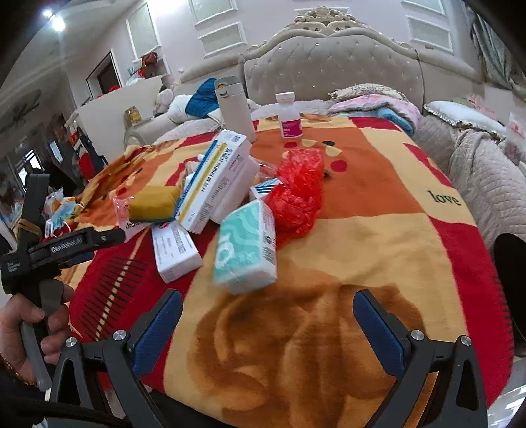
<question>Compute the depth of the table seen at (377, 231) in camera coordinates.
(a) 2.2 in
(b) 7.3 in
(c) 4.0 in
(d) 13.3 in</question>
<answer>b</answer>
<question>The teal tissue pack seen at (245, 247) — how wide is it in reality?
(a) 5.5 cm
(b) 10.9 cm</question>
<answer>a</answer>
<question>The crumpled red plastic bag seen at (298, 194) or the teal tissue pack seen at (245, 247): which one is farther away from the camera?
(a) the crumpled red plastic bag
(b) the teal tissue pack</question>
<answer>a</answer>
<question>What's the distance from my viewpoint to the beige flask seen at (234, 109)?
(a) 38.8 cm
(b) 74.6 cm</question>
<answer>a</answer>
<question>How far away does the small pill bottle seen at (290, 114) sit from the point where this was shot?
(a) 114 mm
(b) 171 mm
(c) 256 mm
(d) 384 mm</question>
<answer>d</answer>
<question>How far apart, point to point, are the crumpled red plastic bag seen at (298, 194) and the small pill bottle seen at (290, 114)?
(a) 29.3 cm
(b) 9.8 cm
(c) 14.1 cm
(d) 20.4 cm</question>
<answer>a</answer>
